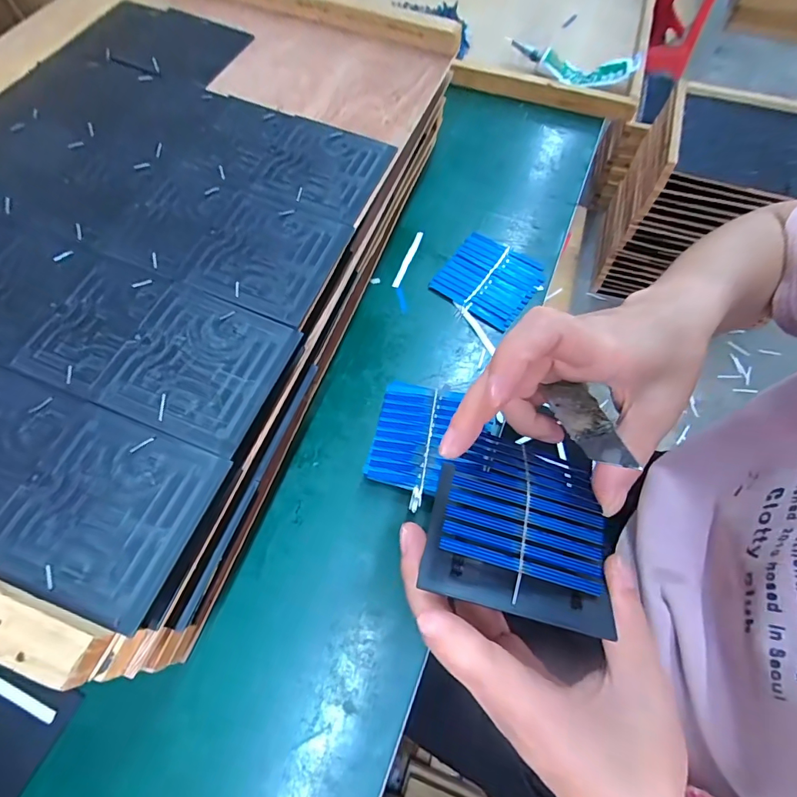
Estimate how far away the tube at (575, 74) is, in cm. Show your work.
Edges: (510, 45), (640, 63)
Physical span: about 14.0 cm
Span in pixels = sqrt((640 - 510)^2 + (63 - 45)^2) = 131 px
Focal length: about 430 px
Distance from the camera = focal length * physical span / span in pixels = 430 * 14.0 / 131 = 46.0 cm
